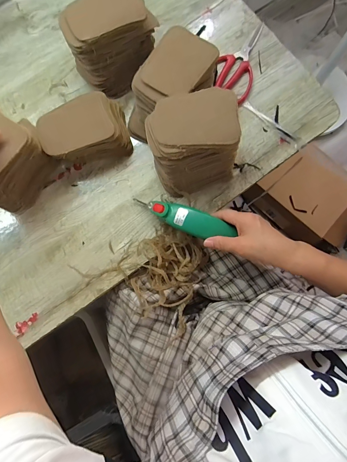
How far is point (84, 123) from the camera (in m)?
0.44
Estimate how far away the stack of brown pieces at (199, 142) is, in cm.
43.6
